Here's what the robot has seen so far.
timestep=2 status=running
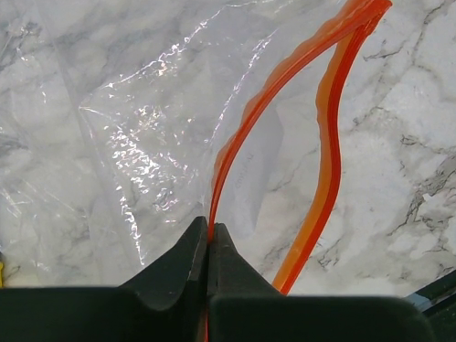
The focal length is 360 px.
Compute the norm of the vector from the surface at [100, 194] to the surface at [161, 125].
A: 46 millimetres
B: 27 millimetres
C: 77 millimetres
C
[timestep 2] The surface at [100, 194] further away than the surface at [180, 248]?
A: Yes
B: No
A
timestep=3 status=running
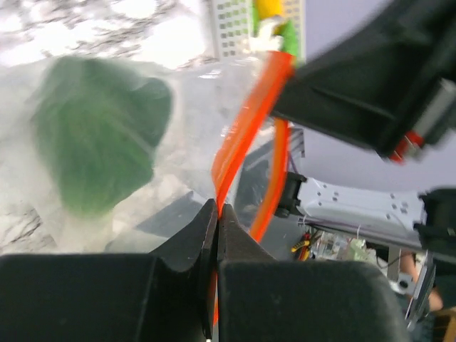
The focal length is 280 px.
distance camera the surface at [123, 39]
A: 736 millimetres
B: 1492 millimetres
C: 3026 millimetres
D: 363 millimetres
D
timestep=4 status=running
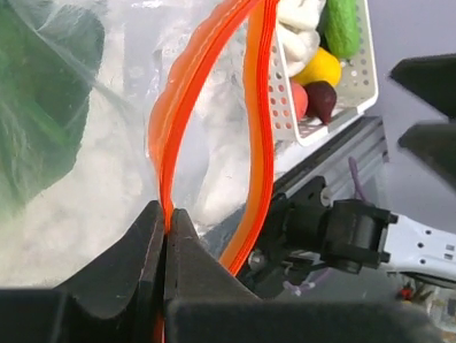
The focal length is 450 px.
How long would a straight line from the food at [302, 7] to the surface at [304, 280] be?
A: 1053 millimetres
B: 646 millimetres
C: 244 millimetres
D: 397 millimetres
D
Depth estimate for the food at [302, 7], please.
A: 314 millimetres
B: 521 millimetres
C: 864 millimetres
B
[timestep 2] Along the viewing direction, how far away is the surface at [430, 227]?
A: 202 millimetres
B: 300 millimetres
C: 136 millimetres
B
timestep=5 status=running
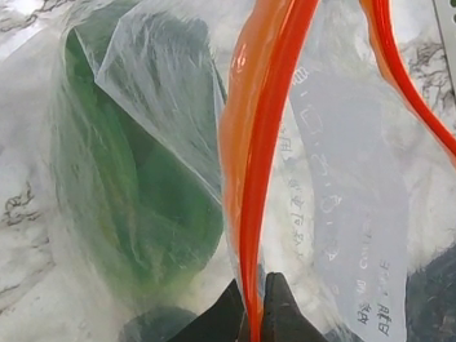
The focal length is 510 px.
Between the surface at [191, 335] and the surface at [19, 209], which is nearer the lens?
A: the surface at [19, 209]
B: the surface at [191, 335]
B
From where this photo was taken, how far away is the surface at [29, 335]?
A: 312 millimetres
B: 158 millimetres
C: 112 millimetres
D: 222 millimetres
A
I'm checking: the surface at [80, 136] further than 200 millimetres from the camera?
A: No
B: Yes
B
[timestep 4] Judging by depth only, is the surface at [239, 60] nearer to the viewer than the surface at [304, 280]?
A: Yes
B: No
A
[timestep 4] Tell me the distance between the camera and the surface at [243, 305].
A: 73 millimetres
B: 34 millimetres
B
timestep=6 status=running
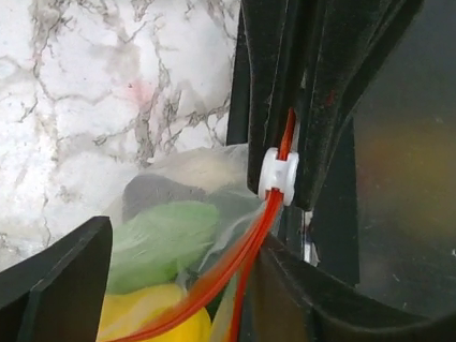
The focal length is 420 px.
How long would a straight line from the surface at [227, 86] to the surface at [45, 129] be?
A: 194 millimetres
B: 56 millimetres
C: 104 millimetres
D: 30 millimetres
A
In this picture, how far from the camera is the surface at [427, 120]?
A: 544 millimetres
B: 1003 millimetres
A
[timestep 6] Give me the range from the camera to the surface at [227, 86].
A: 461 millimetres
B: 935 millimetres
A
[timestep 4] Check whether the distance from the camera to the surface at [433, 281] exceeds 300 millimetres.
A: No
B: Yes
B
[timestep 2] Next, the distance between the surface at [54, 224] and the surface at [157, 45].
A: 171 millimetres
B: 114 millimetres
A
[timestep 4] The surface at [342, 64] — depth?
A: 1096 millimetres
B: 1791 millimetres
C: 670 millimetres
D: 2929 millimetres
C
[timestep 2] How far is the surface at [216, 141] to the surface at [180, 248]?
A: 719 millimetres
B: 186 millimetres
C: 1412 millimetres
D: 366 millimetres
B
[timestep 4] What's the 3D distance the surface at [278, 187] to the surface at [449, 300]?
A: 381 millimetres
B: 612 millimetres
B
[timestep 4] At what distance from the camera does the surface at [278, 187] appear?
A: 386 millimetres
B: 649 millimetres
B
